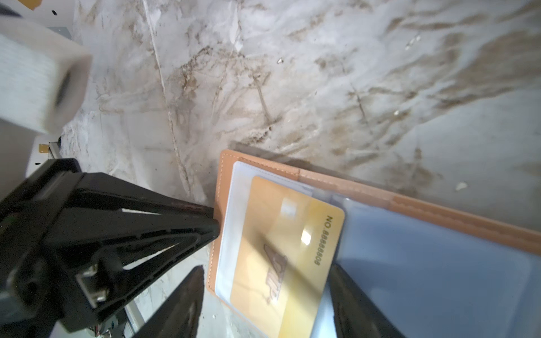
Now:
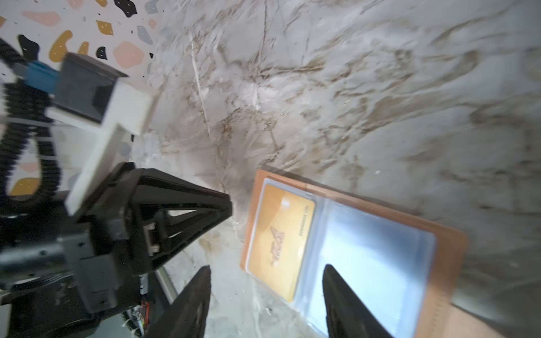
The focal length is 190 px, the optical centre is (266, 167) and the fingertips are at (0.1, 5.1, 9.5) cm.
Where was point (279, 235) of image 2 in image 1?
[279, 260]
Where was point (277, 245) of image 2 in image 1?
[276, 274]
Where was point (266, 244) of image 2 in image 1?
[258, 270]
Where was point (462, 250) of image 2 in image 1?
out of view
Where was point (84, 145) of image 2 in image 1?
out of view
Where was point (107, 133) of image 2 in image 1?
out of view
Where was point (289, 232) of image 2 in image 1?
[296, 257]
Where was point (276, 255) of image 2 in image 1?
[275, 289]
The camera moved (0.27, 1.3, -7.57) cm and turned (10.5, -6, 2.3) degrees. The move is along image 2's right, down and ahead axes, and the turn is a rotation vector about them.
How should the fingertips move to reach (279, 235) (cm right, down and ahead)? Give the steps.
Same point in image 1: (279, 260)
Lens distortion: small
Corrected for the turn = (279, 260) rotated by (-10.5, 6, -2.3) degrees = (307, 309)
Shift in y = 309 - 235 = 74 px
Pixels from centre = 309 - 167 = 142 px
Depth = (focal length * move down - pixels from centre * move ahead) / shift = (190 * 1.3 - 142 * (-7.57)) / 74 = (247 - (-1074.94)) / 74 = 1321.94 / 74 = 17.9 cm
Right of the camera: about 1.2 cm
Down from the camera: about 5.9 cm
From the fingertips = (right, down, depth) - fingertips = (1.2, 5.9, 17.9) - (0.1, 5.1, 9.5) = (1.1, 0.8, 8.4) cm
Would the fingertips close on that exact spot? no
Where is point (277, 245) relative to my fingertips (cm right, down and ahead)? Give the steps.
Same point in image 1: (276, 274)
Lens distortion: small
Corrected for the turn = (276, 274) rotated by (-10.5, 6, -2.3) degrees = (305, 327)
Shift in y = 327 - 245 = 82 px
Pixels from centre = 327 - 167 = 160 px
Depth = (focal length * move down - pixels from centre * move ahead) / shift = (190 * 1.3 - 160 * (-7.57)) / 82 = (247 - (-1211.2)) / 82 = 1458.2 / 82 = 17.8 cm
Right of the camera: about 1.0 cm
Down from the camera: about 6.8 cm
From the fingertips = (right, down, depth) - fingertips = (1.0, 6.8, 17.8) - (0.1, 5.1, 9.5) = (0.9, 1.7, 8.3) cm
Would the fingertips close on that exact spot? no
